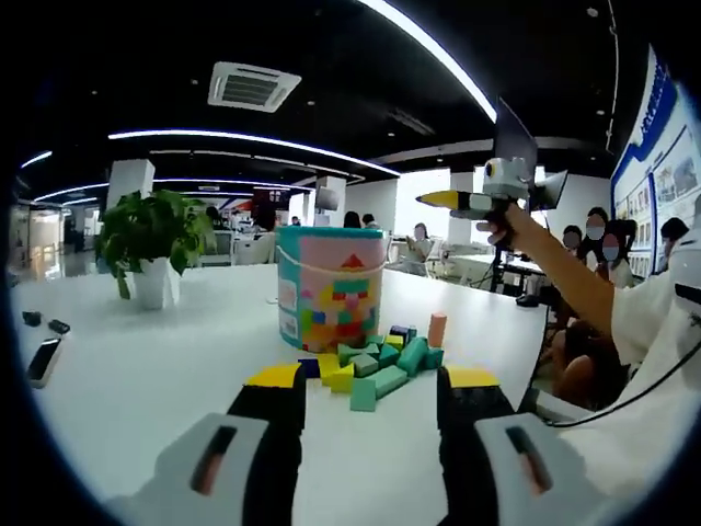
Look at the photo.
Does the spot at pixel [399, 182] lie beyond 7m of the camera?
No.
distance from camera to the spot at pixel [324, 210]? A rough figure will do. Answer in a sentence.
From where the picture was taken, the spot at pixel [324, 210] is about 3.9m away.
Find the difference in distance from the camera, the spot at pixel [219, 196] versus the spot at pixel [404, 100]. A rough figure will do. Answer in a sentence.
Taking the spot at pixel [404, 100] as the reference, the spot at pixel [219, 196] is farther away by 2.7m.
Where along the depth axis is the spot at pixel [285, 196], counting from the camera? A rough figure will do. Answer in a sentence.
The estimated depth of the spot at pixel [285, 196] from the camera is 3.4m.
